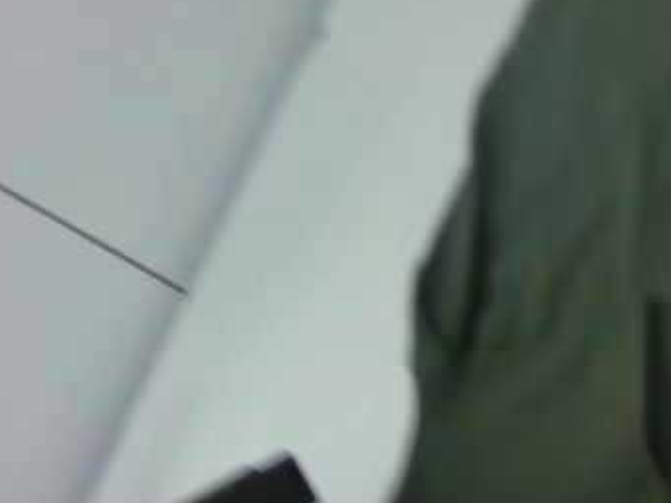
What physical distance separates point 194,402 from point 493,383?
0.312 metres

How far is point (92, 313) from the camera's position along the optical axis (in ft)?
2.645

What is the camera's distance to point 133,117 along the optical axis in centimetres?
82.6

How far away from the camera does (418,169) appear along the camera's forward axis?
610mm

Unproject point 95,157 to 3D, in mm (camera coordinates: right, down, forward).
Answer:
(-163, -64, 813)

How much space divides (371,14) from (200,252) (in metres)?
0.202

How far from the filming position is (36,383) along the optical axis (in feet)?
2.585

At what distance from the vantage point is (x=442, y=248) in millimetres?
513

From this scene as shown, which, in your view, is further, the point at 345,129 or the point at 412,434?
the point at 345,129

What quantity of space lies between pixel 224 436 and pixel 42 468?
19.4cm

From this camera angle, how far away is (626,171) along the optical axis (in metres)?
0.447

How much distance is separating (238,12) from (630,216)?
0.495m

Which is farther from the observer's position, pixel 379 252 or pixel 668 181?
pixel 379 252

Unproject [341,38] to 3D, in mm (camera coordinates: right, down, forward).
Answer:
(4, -143, 813)

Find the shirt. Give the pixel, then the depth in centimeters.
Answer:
[666,193], 42.1 centimeters

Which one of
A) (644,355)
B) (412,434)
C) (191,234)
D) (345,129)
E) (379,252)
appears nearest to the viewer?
(644,355)

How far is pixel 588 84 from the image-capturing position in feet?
1.638

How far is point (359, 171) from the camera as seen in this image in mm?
675
